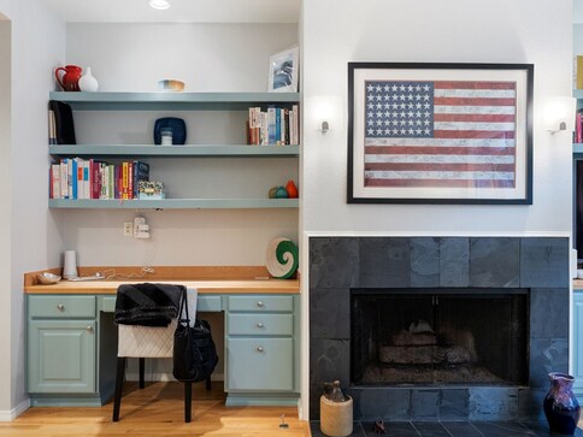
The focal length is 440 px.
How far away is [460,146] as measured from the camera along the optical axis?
2.78 metres

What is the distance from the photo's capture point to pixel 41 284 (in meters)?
2.93

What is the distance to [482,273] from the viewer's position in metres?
2.75

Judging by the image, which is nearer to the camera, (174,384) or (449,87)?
(449,87)

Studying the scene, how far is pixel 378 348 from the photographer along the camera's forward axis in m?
2.87

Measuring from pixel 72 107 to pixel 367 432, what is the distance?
308 cm

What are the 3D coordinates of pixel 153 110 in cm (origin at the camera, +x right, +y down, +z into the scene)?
(-107, -84, 341)

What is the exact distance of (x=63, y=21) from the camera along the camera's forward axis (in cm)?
339

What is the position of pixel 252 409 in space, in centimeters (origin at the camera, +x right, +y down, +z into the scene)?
(-26, 125, 283)

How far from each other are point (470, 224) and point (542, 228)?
18.1 inches

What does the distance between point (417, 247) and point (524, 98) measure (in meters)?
1.15

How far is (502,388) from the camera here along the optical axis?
2.75 m

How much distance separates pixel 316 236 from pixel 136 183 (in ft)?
4.60

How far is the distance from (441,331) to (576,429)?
0.91 m

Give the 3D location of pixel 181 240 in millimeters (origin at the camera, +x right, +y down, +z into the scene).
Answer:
(-861, 170, 3413)

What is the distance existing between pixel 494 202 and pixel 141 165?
7.96ft

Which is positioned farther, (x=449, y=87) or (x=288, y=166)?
(x=288, y=166)

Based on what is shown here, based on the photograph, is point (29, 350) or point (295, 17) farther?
point (295, 17)

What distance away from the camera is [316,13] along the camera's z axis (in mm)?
2792

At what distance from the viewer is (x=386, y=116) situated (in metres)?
2.78

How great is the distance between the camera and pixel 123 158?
335 cm
